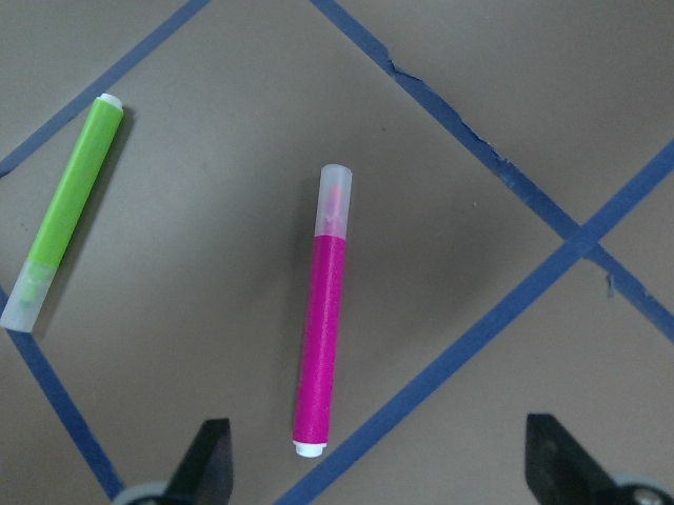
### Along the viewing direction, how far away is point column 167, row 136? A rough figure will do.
268 millimetres

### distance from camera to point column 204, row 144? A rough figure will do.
263 millimetres

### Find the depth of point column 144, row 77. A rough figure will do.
278 millimetres

